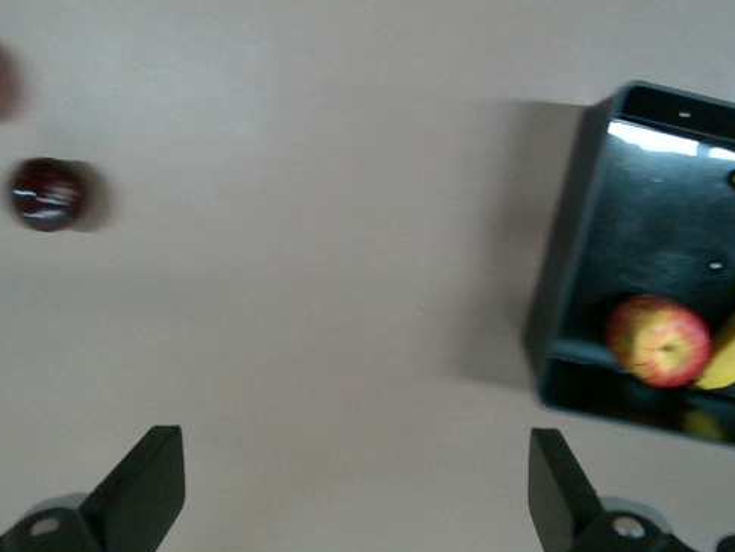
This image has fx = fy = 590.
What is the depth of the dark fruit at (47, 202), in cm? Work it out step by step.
True span ≈ 5.7 cm
Edge pixels: (47, 159), (47, 231)
Span in the image = 231 − 159 = 72 px
Depth = focal length × true span ÷ span in the image = 590 × 5.7 ÷ 72 = 46.7 cm
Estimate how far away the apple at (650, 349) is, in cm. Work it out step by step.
True span ≈ 6.7 cm
Edge pixels: (633, 376), (680, 305)
Span in the image = √((680 − 633)² + (376 − 305)²) = 85 px
Depth = focal length × true span ÷ span in the image = 590 × 6.7 ÷ 85 = 46.5 cm
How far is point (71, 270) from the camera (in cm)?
52.0
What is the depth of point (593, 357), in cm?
52.8
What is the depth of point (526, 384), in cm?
53.4
